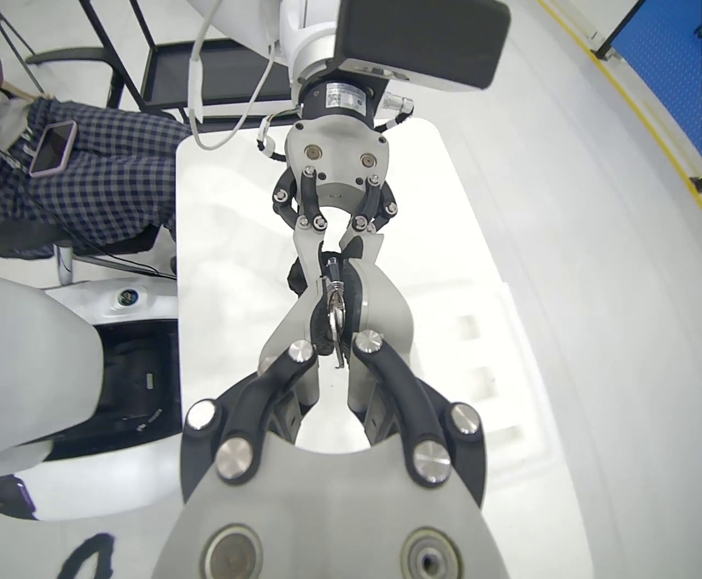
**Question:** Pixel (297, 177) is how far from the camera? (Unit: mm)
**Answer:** 177 millimetres

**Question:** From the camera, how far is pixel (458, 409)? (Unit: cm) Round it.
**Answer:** 7 centimetres

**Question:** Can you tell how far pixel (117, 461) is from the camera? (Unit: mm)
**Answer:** 548 millimetres

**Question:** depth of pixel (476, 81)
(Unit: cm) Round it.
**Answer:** 10 centimetres

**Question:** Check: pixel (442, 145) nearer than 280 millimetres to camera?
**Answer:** no

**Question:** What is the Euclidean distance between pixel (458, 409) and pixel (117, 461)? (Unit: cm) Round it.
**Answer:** 82 centimetres

